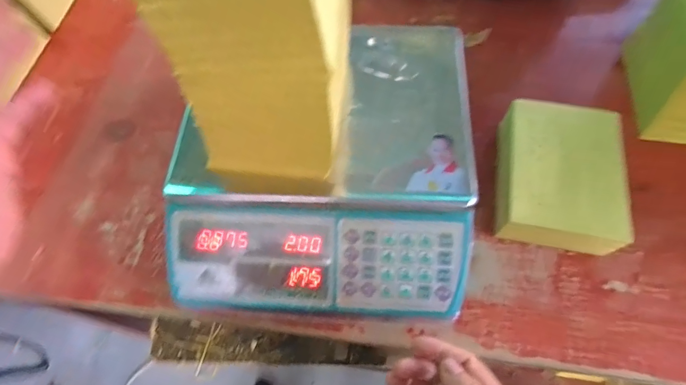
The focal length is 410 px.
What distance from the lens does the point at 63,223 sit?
49.4 cm

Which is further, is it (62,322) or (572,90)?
(62,322)

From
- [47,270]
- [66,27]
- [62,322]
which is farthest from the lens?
[62,322]

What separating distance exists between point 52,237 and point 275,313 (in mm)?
295

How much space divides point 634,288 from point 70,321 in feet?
4.44

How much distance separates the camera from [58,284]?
458 millimetres

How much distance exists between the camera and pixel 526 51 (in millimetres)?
594

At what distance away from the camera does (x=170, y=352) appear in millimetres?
920

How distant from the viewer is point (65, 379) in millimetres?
1147

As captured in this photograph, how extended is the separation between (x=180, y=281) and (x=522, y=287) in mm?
360

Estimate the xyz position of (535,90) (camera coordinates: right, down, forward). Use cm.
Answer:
(26.5, -14.0, 56.0)

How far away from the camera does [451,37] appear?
0.47m

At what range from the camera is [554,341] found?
1.343 feet

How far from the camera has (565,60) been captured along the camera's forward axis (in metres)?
0.59

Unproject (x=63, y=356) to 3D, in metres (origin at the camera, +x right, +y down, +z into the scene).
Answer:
(-0.796, 0.467, 1.159)

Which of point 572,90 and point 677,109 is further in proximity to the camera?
point 572,90

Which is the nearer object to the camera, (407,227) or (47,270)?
(407,227)

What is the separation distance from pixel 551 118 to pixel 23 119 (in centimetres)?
66.5

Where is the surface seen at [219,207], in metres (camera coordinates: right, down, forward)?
(-0.121, 0.015, 0.397)

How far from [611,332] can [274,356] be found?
703mm

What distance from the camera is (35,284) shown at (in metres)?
0.46

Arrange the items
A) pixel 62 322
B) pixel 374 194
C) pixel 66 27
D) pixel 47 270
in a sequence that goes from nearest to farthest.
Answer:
pixel 374 194 < pixel 47 270 < pixel 66 27 < pixel 62 322

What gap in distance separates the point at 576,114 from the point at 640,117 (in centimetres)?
12.2
